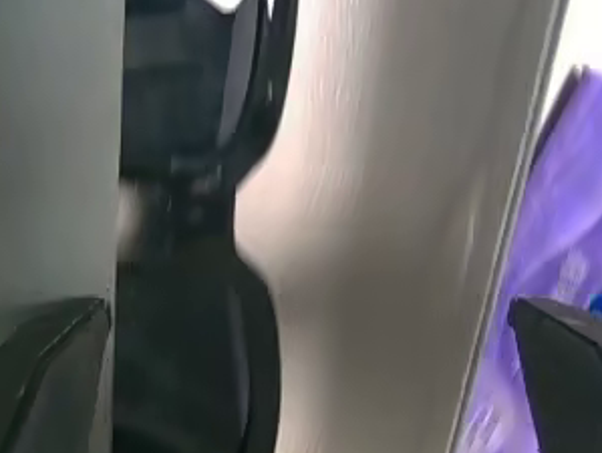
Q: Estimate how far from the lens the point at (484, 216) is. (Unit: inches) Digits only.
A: 5.9
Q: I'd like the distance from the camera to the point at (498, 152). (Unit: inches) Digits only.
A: 5.7
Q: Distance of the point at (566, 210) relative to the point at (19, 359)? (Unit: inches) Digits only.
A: 6.3
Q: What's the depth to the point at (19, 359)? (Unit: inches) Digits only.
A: 3.8
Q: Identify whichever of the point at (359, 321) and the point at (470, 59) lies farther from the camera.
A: point at (359, 321)
